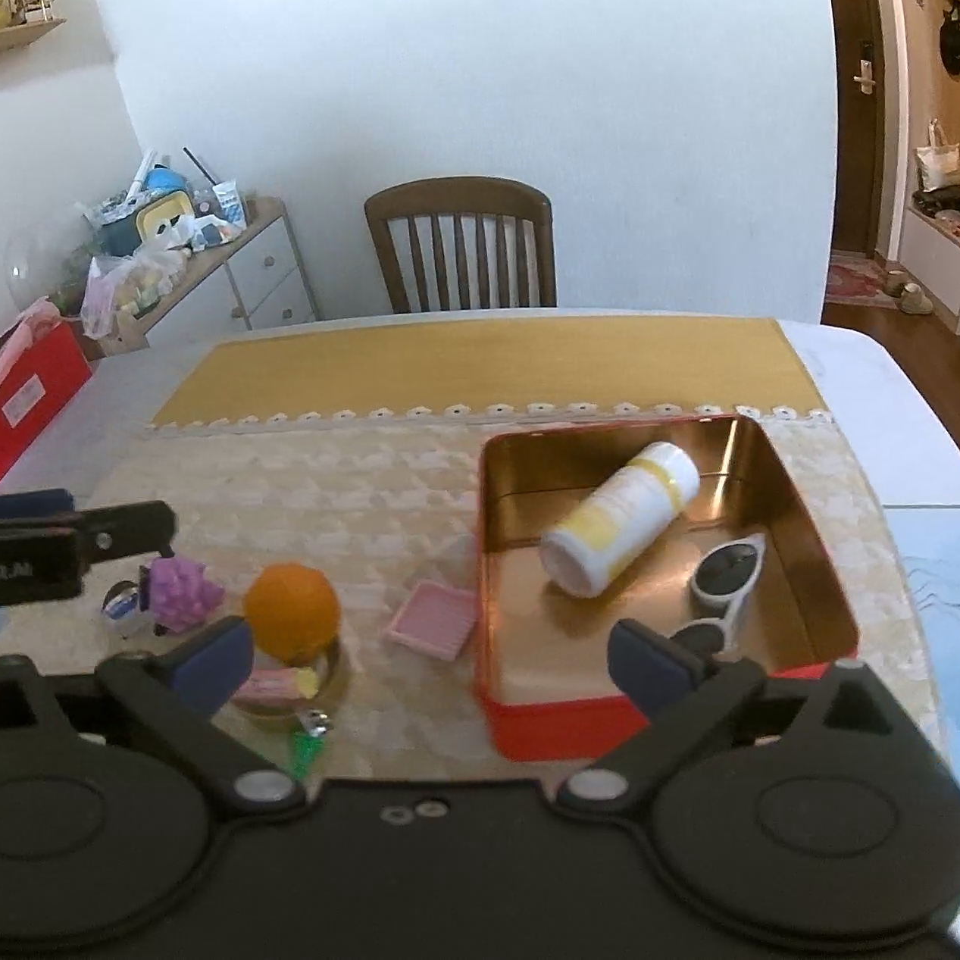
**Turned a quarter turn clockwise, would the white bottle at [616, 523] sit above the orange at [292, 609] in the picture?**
no

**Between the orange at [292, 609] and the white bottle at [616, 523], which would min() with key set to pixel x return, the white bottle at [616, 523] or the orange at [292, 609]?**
the orange

